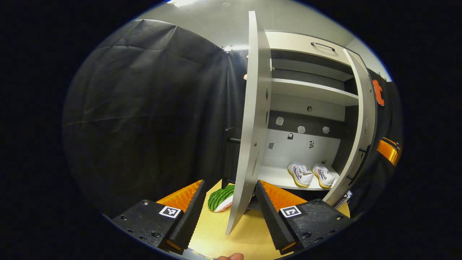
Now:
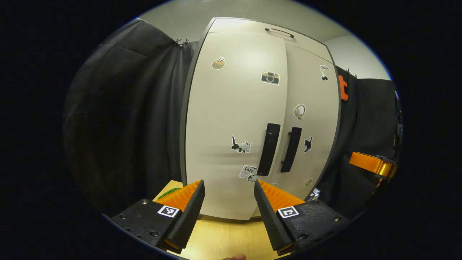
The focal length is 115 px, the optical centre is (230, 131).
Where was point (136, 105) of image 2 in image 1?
[195, 109]
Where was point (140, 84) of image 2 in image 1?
[197, 90]
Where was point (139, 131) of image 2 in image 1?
[198, 132]
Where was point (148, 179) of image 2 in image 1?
[200, 175]
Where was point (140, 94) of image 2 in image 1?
[198, 99]
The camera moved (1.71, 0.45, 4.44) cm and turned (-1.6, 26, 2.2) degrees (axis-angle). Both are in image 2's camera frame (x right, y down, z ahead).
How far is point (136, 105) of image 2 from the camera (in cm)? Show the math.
In image 1: (195, 109)
Lens distortion: too large to triangulate
Depth by eye ≈ 45.0 cm
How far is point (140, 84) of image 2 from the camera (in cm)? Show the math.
In image 1: (197, 90)
Lens distortion: too large to triangulate
Depth by eye ≈ 44.0 cm
